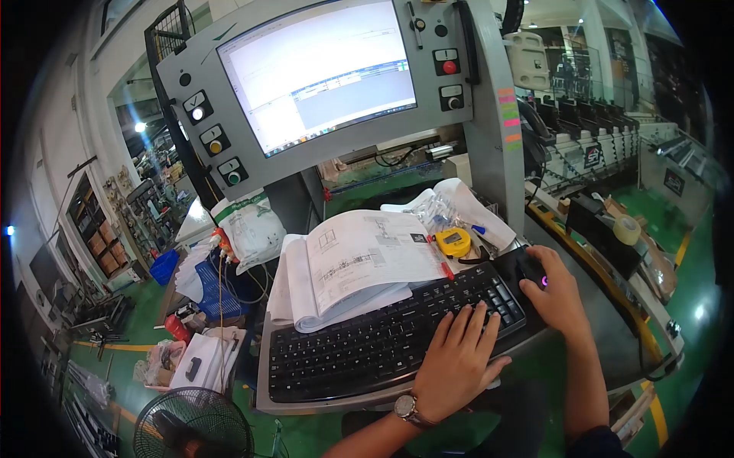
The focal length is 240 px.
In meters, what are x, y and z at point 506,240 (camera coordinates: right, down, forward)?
(0.277, 0.021, 0.435)

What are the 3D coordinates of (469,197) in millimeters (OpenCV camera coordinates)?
(226, -78, 520)

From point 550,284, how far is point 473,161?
43.1 centimetres

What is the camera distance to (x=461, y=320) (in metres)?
0.299

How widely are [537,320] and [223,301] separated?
111.7 centimetres

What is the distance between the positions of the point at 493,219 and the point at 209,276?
1.033 metres

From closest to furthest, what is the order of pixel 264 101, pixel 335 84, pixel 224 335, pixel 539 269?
1. pixel 539 269
2. pixel 335 84
3. pixel 264 101
4. pixel 224 335

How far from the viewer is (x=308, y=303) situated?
367 millimetres

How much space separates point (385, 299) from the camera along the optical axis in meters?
0.393

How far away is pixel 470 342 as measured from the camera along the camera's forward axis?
26.6 cm

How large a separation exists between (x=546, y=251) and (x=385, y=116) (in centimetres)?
40.6

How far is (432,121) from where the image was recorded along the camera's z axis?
1.550ft

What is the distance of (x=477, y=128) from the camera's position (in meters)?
0.499

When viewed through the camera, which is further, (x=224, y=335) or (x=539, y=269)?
(x=224, y=335)

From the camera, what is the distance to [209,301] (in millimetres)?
882

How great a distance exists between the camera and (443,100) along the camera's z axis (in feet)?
1.454

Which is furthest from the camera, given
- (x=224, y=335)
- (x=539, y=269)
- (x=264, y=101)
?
(x=224, y=335)

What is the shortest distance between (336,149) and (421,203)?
11.21 inches

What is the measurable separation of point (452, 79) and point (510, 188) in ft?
0.914

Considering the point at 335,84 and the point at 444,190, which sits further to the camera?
the point at 444,190

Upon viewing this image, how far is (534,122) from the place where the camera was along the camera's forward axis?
0.412 metres

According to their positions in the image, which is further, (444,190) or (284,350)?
(444,190)

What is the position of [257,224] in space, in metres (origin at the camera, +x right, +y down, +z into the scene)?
(-0.384, -0.022, 0.718)
